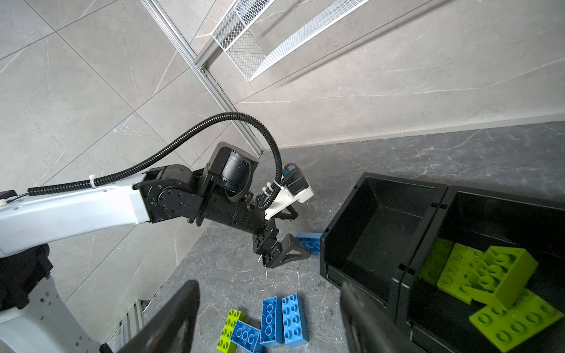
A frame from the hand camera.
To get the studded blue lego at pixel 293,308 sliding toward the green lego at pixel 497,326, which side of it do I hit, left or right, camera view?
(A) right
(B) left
B
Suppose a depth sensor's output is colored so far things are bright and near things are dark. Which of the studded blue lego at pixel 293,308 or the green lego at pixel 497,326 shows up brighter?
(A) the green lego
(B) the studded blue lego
B
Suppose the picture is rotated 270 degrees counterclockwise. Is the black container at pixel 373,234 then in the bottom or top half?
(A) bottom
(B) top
A
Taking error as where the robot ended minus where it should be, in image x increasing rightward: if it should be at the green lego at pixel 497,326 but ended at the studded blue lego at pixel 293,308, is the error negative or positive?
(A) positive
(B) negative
B
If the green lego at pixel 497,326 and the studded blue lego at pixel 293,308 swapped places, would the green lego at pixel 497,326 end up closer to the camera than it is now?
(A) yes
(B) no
B
